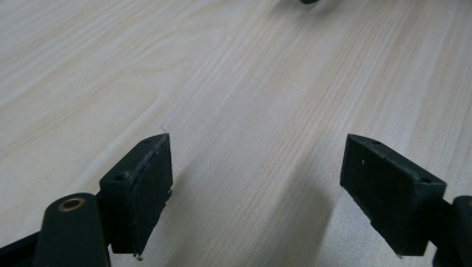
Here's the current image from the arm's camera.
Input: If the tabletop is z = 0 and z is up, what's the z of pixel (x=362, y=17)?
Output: Around 0.0 cm.
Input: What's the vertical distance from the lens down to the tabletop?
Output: Around 11.1 cm.
